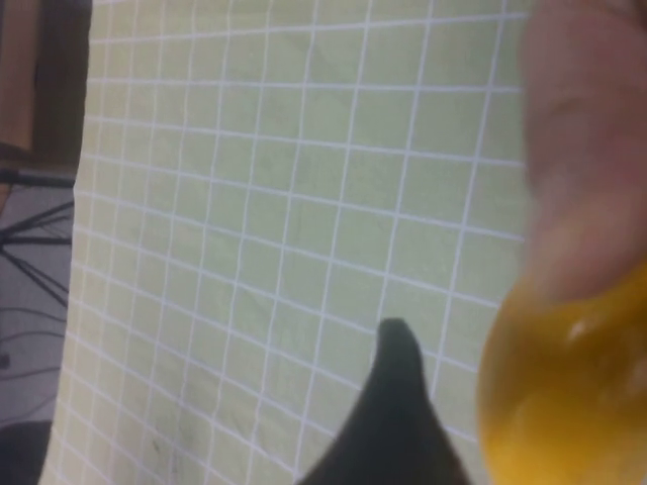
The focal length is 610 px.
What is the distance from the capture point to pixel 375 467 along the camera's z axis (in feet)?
0.219

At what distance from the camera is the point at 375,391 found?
0.299ft

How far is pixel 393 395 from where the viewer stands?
0.287 ft

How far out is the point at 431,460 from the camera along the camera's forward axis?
68 mm
